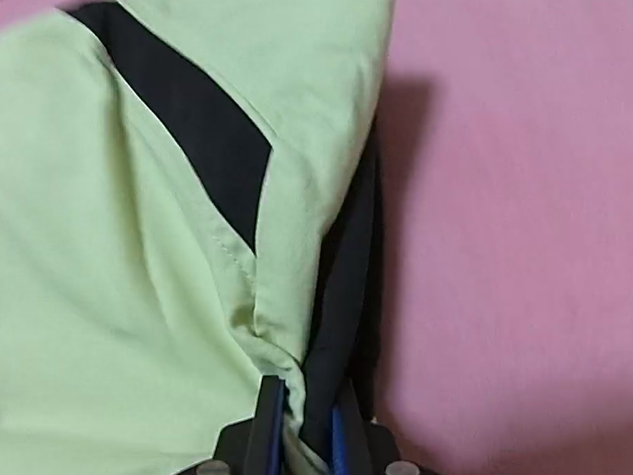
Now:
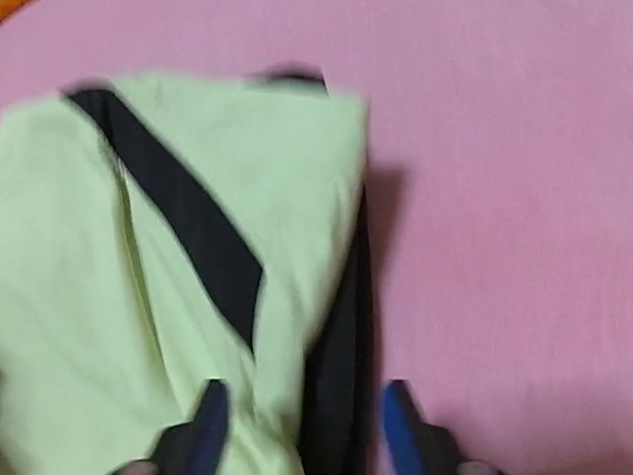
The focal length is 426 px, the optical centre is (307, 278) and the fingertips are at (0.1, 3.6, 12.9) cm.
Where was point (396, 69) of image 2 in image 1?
out of view
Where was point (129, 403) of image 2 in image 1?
[108, 322]
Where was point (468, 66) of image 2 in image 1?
out of view
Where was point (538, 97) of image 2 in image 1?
[556, 26]
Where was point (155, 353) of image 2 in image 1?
[140, 261]
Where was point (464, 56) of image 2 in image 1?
out of view
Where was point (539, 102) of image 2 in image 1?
[558, 31]
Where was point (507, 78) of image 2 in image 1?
[524, 9]
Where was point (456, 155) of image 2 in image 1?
[475, 72]
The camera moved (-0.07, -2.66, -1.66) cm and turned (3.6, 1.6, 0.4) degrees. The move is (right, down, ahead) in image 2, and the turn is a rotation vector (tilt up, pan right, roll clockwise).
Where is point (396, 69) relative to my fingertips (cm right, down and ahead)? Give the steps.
Match in image 1: out of view, so can't triangulate
Depth by eye ~ 25.3 cm
Right of the camera ~ 5.9 cm
Down from the camera ~ -13.8 cm
Offset = (right, down, depth) - fingertips = (5.9, -13.8, 25.3) - (0.1, 3.6, 12.9) = (5.8, -17.4, 12.4) cm
Between the fingers? no
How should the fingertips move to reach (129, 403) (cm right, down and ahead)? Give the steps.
Match in image 1: (108, 322)
Lens distortion: too large to triangulate
Depth by eye ~ 17.6 cm
Right of the camera ~ -8.1 cm
Down from the camera ~ 5.7 cm
Offset = (right, down, depth) - fingertips = (-8.1, 5.7, 17.6) - (0.1, 3.6, 12.9) = (-8.2, 2.1, 4.7) cm
Between the fingers? no
